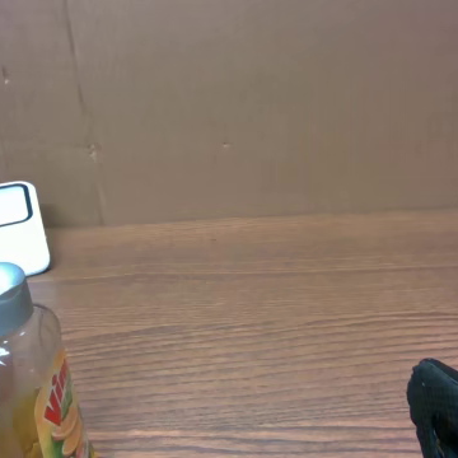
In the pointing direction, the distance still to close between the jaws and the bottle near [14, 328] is 0.080 m.
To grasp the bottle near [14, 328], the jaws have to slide left.
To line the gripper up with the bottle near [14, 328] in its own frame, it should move 0.092 m to the left and 0.050 m down.
